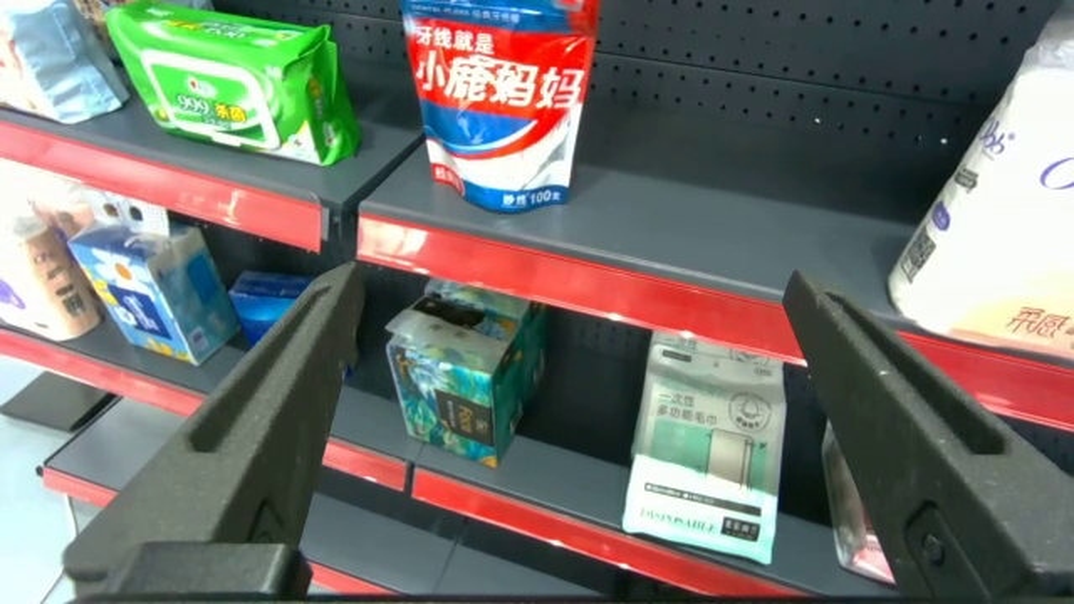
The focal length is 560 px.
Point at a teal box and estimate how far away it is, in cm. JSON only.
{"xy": [151, 270], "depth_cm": 66.3}
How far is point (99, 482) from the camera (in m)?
0.974
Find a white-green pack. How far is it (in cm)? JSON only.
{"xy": [702, 492], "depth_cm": 63.2}
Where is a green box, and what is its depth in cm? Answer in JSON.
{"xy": [237, 81], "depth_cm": 42.8}
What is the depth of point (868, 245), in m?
0.432
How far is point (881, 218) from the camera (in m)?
0.461
